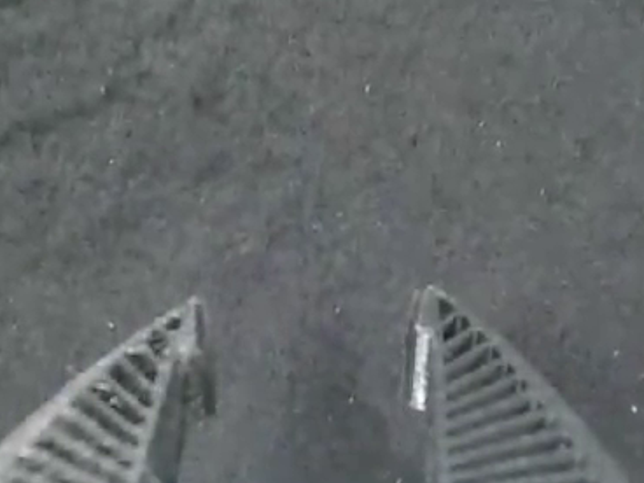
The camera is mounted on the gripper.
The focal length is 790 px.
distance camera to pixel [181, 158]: 0.168 meters
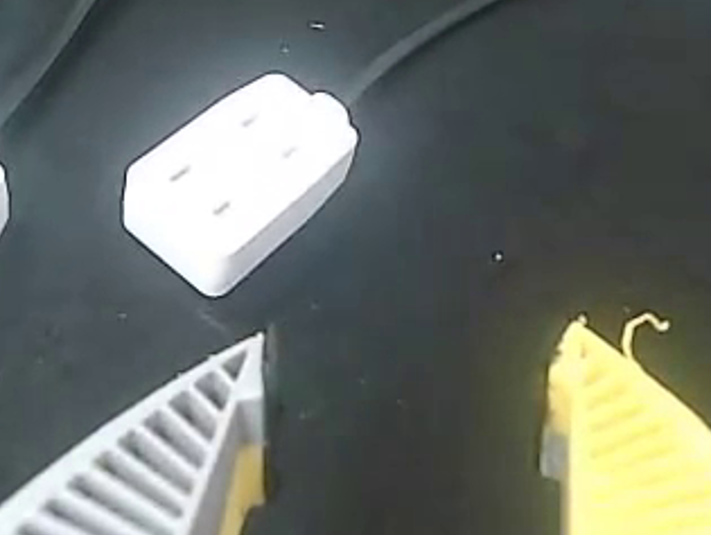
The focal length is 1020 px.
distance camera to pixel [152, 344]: 0.216 meters
